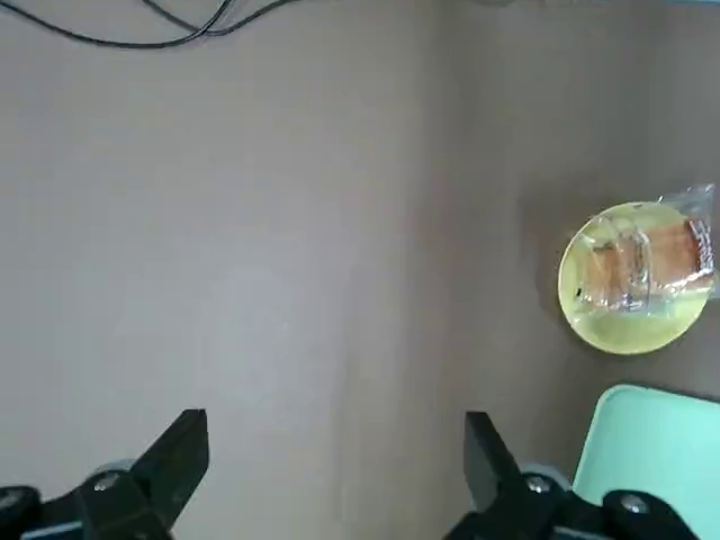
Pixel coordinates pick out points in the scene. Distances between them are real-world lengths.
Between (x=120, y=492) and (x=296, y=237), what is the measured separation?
18.00 inches

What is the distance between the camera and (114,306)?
0.552m

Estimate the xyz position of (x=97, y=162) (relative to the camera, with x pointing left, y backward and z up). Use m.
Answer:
(0.324, -0.530, 0.139)

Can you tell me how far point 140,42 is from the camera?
51.3 centimetres

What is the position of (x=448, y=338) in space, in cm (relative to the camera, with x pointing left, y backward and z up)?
(-10.9, -55.4, -7.8)

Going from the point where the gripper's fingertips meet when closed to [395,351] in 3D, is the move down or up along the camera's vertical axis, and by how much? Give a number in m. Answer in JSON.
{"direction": "down", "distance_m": 0.045}

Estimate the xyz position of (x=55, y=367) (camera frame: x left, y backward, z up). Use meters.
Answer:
(0.398, -0.562, -0.119)

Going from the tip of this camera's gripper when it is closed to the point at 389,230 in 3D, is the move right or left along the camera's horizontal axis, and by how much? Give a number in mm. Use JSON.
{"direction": "right", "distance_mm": 42}

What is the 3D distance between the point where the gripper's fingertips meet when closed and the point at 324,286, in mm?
394

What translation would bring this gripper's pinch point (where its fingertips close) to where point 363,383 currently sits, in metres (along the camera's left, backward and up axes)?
(-0.011, -0.406, -0.087)

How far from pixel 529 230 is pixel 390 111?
222 millimetres

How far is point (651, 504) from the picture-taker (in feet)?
0.288

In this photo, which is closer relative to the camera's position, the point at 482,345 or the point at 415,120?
the point at 415,120

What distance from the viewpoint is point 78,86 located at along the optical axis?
51.9 centimetres

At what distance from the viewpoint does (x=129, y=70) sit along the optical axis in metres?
0.517

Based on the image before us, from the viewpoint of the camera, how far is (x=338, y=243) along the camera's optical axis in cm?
54.0

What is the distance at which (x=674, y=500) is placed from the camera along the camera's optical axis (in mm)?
576

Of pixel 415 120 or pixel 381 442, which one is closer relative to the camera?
pixel 415 120

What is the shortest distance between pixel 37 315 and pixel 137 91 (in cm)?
31.1

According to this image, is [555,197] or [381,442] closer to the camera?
[555,197]

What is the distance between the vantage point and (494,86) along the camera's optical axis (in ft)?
1.693

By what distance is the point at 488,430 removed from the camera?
0.125 metres

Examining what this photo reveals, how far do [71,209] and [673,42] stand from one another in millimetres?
751

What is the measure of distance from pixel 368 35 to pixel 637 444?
61.7cm
